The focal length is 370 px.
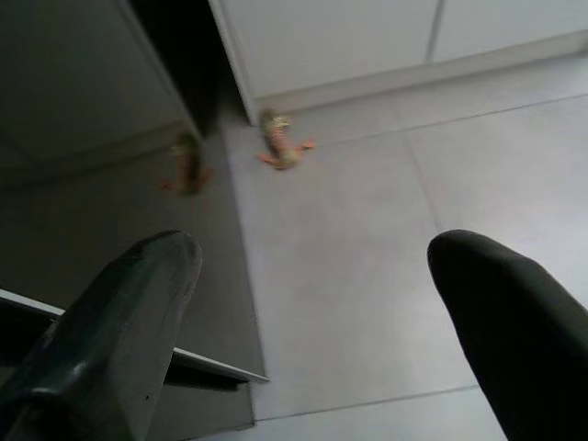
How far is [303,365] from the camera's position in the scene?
2.142 feet

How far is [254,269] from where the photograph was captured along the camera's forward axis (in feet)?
2.530

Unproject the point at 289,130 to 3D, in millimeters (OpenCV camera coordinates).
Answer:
(-11, -210, 906)

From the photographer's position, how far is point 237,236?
2.635ft

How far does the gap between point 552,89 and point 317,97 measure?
547mm

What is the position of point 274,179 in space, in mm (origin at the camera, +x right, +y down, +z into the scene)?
(-47, -85, 869)

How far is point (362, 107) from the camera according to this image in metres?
0.907

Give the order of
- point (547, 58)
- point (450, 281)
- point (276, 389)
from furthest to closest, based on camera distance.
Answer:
1. point (547, 58)
2. point (276, 389)
3. point (450, 281)

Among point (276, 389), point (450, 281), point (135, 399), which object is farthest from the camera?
point (276, 389)

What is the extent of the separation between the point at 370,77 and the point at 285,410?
2.543 feet

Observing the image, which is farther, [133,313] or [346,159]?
[346,159]

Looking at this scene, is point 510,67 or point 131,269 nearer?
point 131,269

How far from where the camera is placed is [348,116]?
904mm

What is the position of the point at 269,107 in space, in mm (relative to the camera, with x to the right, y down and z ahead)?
(-63, -276, 948)

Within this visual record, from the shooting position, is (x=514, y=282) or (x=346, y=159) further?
(x=346, y=159)

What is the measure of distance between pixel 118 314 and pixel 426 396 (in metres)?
0.648

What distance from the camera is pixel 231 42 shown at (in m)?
0.758

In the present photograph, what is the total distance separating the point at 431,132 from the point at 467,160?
10.1cm

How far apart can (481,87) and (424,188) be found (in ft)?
0.987

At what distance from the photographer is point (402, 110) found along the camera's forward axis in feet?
2.902

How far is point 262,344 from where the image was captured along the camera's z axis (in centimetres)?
68.5

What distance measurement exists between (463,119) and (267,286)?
584mm

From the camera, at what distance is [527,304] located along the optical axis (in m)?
0.066
